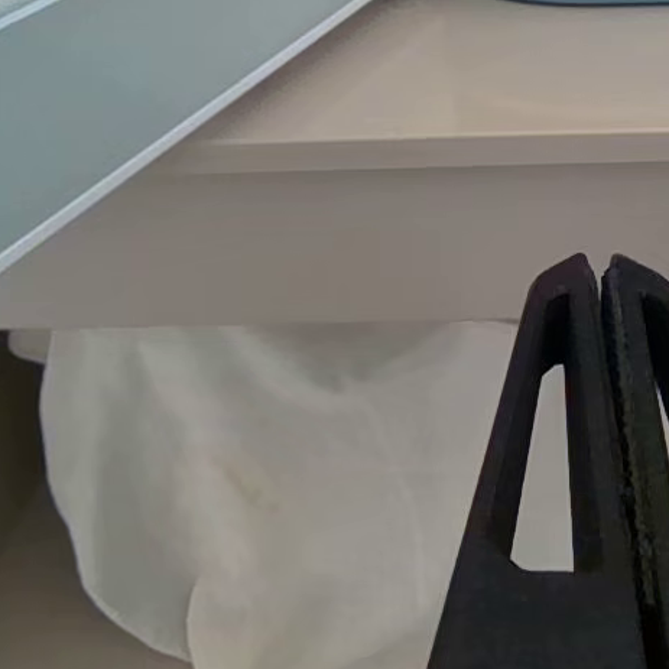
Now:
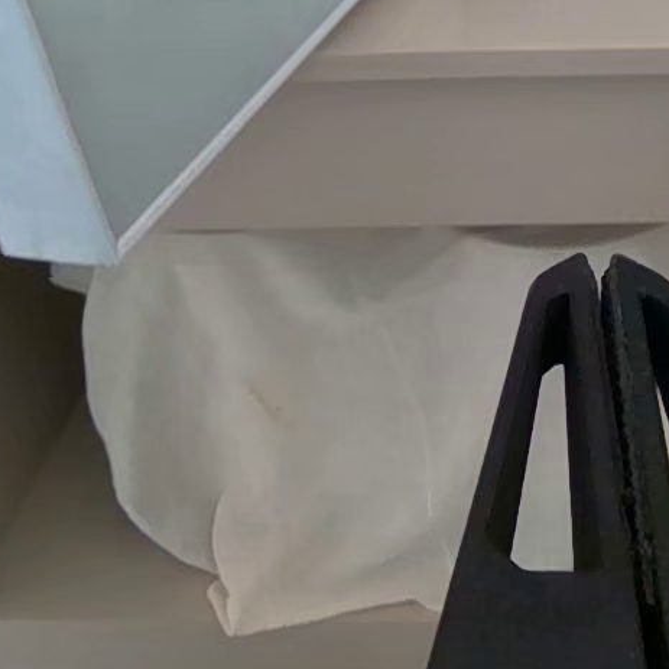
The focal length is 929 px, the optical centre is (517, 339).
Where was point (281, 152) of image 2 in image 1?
[243, 245]
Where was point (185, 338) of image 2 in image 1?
[152, 420]
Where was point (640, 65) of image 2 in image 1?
[658, 151]
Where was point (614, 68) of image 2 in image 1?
[628, 154]
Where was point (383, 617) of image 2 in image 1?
out of view
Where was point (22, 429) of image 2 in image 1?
out of view
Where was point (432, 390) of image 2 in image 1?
[424, 474]
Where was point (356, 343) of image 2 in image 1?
[339, 424]
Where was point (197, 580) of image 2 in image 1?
out of view
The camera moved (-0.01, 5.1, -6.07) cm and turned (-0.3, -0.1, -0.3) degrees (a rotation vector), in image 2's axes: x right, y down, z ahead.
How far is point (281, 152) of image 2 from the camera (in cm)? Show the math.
In image 1: (243, 245)
Lens distortion: small
Without the rotation = (243, 245) rotated by (0.3, 0.1, 0.3) degrees = (245, 239)
Parallax in y = 239 − 152 = 87 px
Pixels from centre = 239 − 339 = -100 px
Depth = (focal length × move down − pixels from centre × move ahead) / parallax = (929 × 5.1 − (-100) × (-6.07)) / 87 = (4737.9 − 607) / 87 = 4130.9 / 87 = 47.5 cm
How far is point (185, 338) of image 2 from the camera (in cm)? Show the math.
In image 1: (152, 420)
Lens distortion: small
Without the rotation = (152, 420) rotated by (0.3, 0.1, 0.3) degrees = (154, 413)
Parallax in y = 413 − 338 = 75 px
Pixels from centre = 413 − 339 = 74 px
Depth = (focal length × move down − pixels from centre × move ahead) / parallax = (929 × 5.1 − 74 × (-6.07)) / 75 = (4737.9 − (-449.18)) / 75 = 5187.08 / 75 = 69.2 cm
